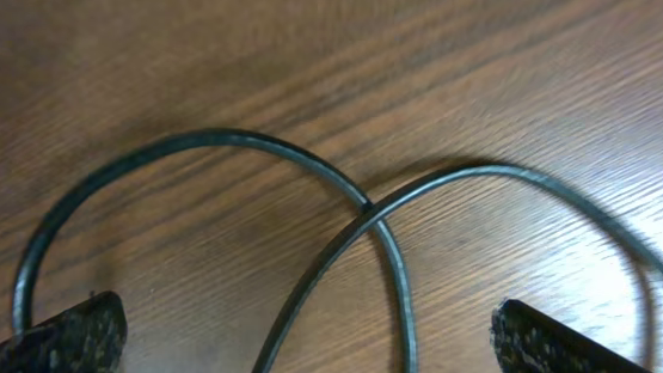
60 mm: is point (x=557, y=159) farther than that from the camera?

Yes.

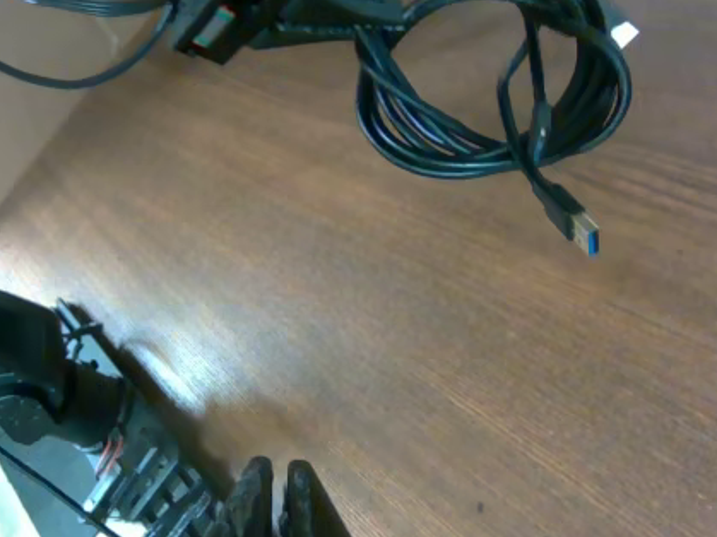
200 mm: is point (x=555, y=423) farther than that from the camera?

Yes.

